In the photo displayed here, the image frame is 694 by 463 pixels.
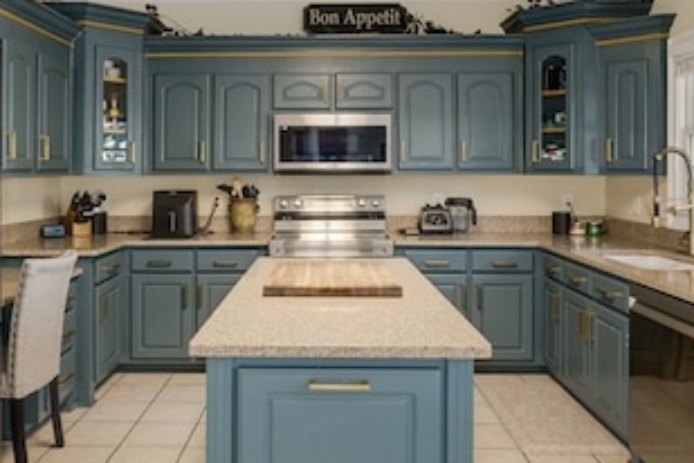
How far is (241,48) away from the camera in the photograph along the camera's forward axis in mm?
4585

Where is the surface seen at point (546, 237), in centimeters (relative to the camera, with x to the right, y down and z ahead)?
(143, 2, 482)

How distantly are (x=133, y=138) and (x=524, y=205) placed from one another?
2.89 meters

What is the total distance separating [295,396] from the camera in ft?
6.01

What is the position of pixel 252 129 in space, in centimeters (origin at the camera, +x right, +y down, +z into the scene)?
(-67, -74, 466)

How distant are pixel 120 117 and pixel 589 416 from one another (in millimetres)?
3492

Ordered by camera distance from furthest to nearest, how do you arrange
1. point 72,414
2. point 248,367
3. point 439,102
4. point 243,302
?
1. point 439,102
2. point 72,414
3. point 243,302
4. point 248,367

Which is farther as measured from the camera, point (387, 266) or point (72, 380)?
point (72, 380)

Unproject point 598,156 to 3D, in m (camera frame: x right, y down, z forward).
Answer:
(1.62, -0.50, 4.28)

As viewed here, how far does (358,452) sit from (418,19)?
12.2 feet

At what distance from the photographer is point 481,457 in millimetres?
3317

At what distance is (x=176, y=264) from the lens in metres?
4.41

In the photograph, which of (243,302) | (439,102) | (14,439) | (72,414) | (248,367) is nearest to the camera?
(248,367)

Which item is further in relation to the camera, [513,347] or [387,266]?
[513,347]

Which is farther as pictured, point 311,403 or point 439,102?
point 439,102

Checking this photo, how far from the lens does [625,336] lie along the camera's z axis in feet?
10.7

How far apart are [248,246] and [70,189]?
157 centimetres

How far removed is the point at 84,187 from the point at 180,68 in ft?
3.94

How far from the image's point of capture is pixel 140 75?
14.9 ft

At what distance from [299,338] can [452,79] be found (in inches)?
127

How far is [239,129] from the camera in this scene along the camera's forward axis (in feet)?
15.3

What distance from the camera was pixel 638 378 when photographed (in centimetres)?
306

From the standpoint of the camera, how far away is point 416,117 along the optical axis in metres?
4.66
